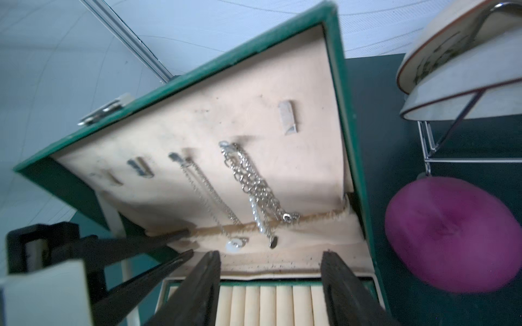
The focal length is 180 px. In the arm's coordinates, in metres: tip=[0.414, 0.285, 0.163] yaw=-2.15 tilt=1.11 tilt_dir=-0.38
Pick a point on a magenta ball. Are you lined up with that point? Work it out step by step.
Magenta ball: pixel (454, 232)
Where the gripper would land if lowered vertically: (303, 278)
Gap right in the image ≈ 0.112 m
Gap up in the image ≈ 0.023 m
Image right, in the arm's axes = (cos(yaw), sin(yaw)) = (cos(-2.15), sin(-2.15)) = (-0.547, -0.837)
Image up, in the arm's axes = (-sin(yaw), cos(yaw)) = (0.837, -0.547)
Move = gap right · image right + gap up · image up = 0.112 · (-0.547, -0.837) + 0.023 · (0.837, -0.547) = (-0.042, -0.106) m
Goal = tip + move = (0.414, 0.285) + (-0.042, -0.106) = (0.372, 0.179) m
Distance to move = √((-0.042)² + (-0.106)²) = 0.114 m
Lined up (within 0.02 m)? 0.114 ≥ 0.02, so no
